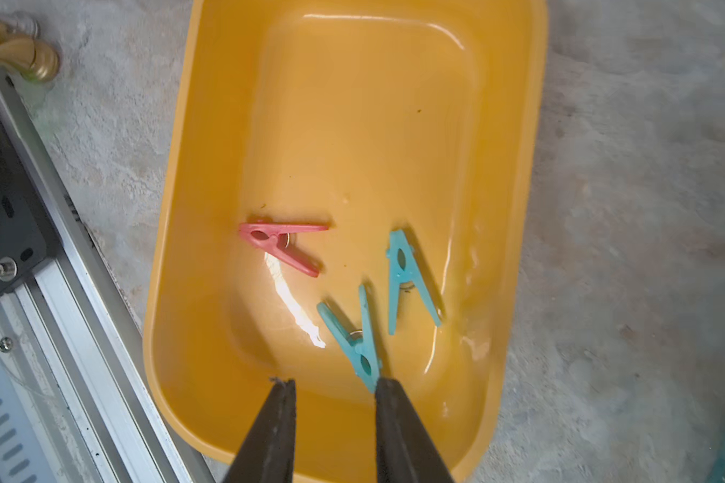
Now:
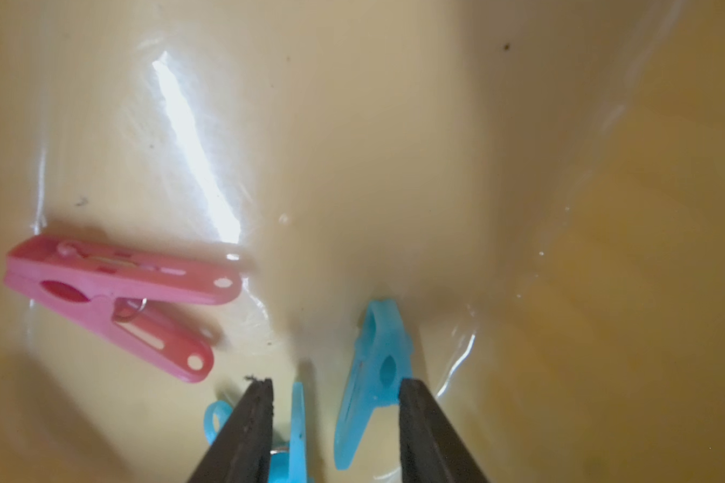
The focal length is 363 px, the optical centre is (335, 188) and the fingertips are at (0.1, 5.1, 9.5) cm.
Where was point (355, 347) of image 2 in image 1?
[387, 254]
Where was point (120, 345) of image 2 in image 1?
[280, 260]
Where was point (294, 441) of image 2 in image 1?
[364, 322]
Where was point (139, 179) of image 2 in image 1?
[284, 192]
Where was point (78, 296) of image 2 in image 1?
[264, 236]
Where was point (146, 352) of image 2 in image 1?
[292, 262]
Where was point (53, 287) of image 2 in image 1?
[255, 234]
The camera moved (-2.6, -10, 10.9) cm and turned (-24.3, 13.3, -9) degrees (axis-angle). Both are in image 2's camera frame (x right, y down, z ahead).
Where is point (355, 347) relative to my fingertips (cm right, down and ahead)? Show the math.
In image 1: (387, 254)
Lens distortion: small
With the camera's turn undone = (387, 254) rotated by (24.3, -13.3, 9) degrees = (303, 98)
Disparity in y = 98 - 347 = -249 px
Pixels from centre = 98 - 188 = -90 px
Depth = (focal length · move down - pixels from centre · move ahead) / disparity = (363 · (-10) - (-90) · 10.9) / (-249) = (-3630 - (-981)) / (-249) = -2649 / (-249) = 10.6 cm
Right of the camera ≈ 0.6 cm
Down from the camera ≈ 4.3 cm
Offset = (right, down, depth) - fingertips = (0.6, 4.3, 10.6) - (0.1, 5.1, 9.5) = (0.5, -0.8, 1.1) cm
Between the fingers? maybe
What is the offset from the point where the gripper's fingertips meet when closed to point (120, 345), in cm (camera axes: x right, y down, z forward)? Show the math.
In image 1: (280, 260)
Lens distortion: small
With the camera's turn undone = (280, 260) rotated by (24.3, -13.3, 9) degrees = (188, 85)
Disparity in y = 85 - 345 = -260 px
Pixels from centre = 85 - 188 = -103 px
Depth = (focal length · move down - pixels from centre · move ahead) / disparity = (363 · (-10) - (-103) · 10.9) / (-260) = (-3630 - (-1122.7)) / (-260) = -2507.3 / (-260) = 9.6 cm
Right of the camera ≈ -5.7 cm
Down from the camera ≈ 3.9 cm
Offset = (right, down, depth) - fingertips = (-5.7, 3.9, 9.6) - (0.1, 5.1, 9.5) = (-5.8, -1.2, 0.1) cm
Between the fingers? no
